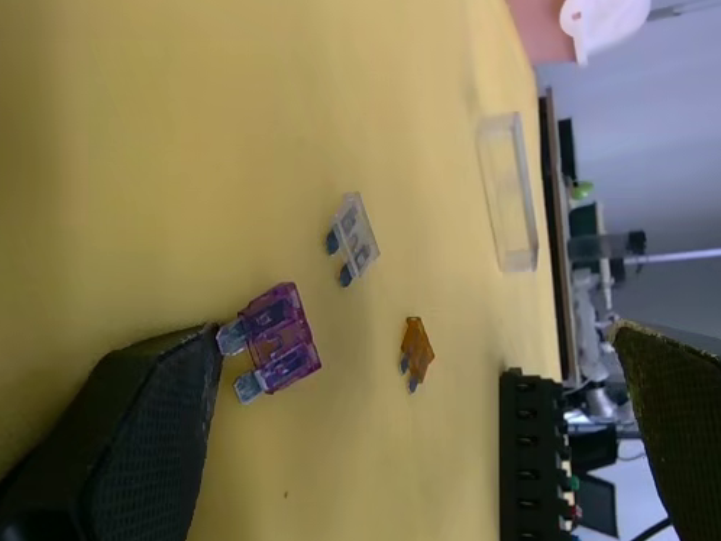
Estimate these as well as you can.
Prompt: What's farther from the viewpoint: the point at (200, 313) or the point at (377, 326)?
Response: point at (377, 326)

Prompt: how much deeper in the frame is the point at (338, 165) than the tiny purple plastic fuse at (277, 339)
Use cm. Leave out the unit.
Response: 4.6

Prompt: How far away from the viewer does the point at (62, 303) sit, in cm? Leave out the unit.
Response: 7.1

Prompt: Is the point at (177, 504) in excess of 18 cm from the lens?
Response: no

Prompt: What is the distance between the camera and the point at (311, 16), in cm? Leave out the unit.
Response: 14.4

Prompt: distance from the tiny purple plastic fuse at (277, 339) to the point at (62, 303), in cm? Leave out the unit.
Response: 3.9

